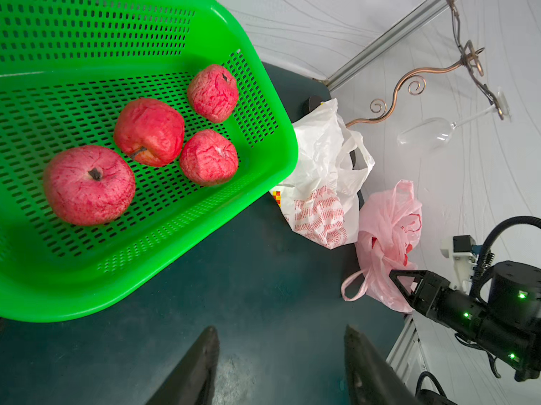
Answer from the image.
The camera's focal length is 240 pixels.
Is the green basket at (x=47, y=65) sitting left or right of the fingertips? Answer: left
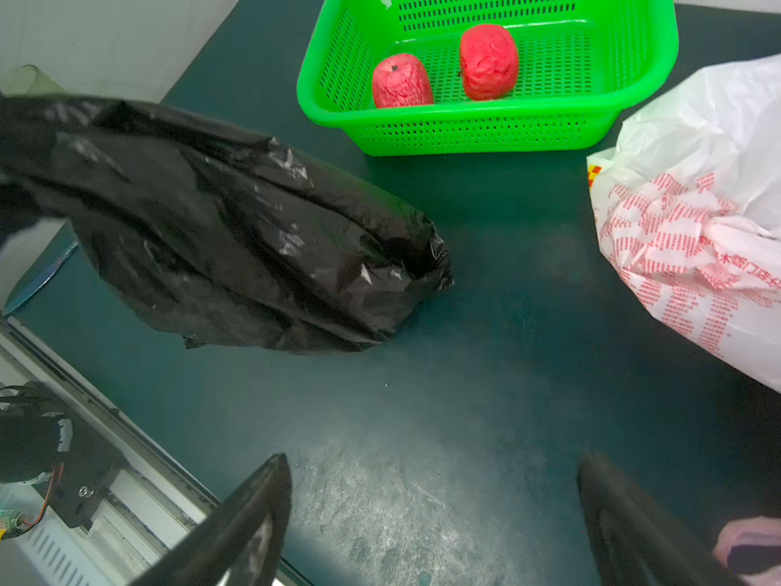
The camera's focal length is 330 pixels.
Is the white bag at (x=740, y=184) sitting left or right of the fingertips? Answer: right
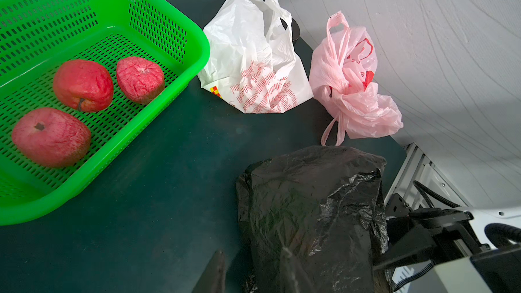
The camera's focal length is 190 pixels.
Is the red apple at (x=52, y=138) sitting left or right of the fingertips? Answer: left
